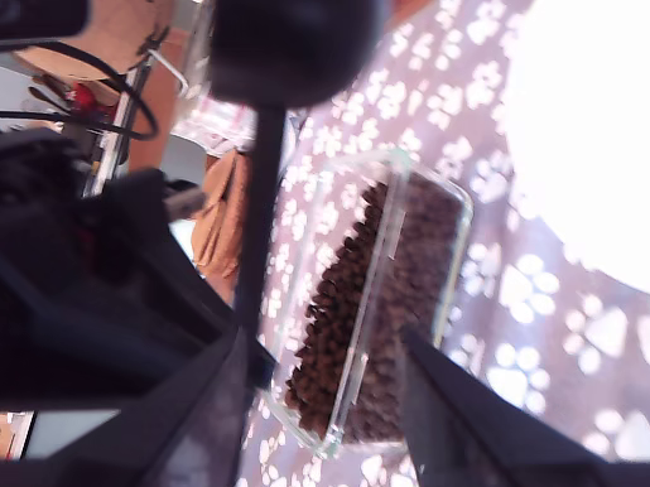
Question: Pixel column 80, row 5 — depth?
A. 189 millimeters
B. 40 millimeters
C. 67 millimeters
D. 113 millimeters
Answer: A. 189 millimeters

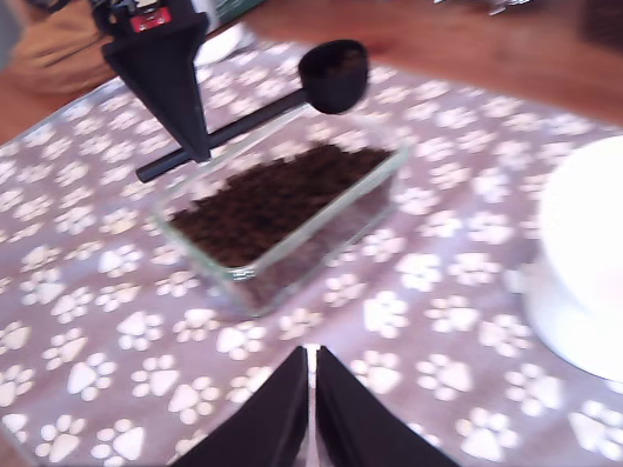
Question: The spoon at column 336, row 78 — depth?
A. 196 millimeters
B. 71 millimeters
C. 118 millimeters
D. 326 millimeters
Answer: D. 326 millimeters

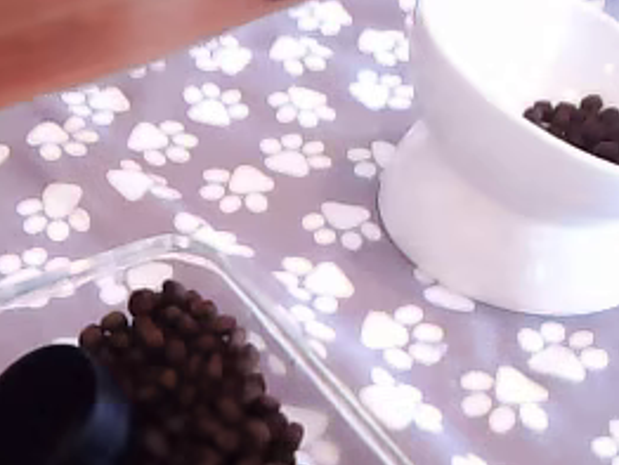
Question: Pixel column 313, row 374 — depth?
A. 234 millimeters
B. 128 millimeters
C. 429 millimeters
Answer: C. 429 millimeters

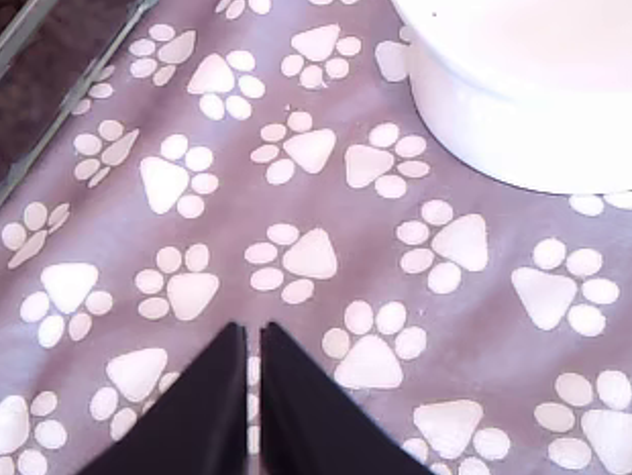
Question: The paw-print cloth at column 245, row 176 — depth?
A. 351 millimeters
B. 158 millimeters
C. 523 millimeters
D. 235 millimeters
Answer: A. 351 millimeters

